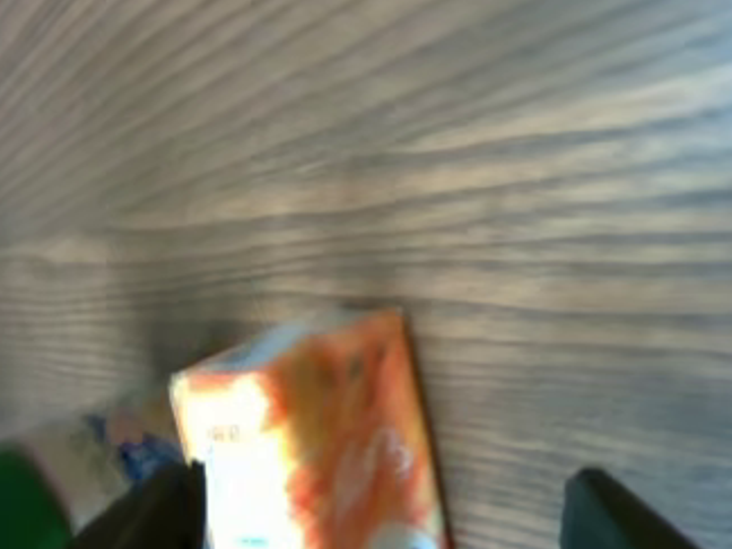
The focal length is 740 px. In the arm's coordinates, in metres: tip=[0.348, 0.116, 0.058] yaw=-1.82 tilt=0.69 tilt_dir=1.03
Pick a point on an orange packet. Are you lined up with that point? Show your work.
Orange packet: pixel (297, 407)
Going straight down, the gripper lands at: (600, 342)
Error right in the picture ~ -0.043 m
Error up in the picture ~ -0.012 m
Picture right, in the arm's axes = (cos(yaw), sin(yaw)) = (cos(-1.82), sin(-1.82)) = (-0.247, -0.969)
Picture up, in the arm's axes = (-sin(yaw), cos(yaw)) = (0.969, -0.247)
Move = error right * picture right + error up * picture up = -0.043 * (-0.247, -0.969) + (-0.012) * (0.969, -0.247) = (-0.001, 0.045) m
Goal = tip + move = (0.348, 0.116) + (-0.001, 0.045) = (0.347, 0.161) m
Distance to move = sqrt((-0.001)**2 + 0.045**2) = 0.045 m
Lined up (within 0.02 m)? 0.045 >= 0.02, so no
